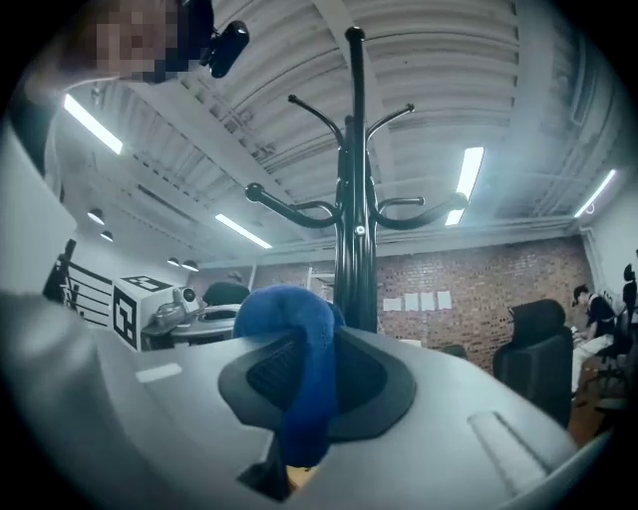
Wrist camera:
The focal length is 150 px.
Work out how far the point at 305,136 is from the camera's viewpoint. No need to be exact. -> around 144 cm
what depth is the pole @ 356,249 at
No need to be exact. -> around 16 cm
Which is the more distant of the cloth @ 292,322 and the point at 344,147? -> the point at 344,147
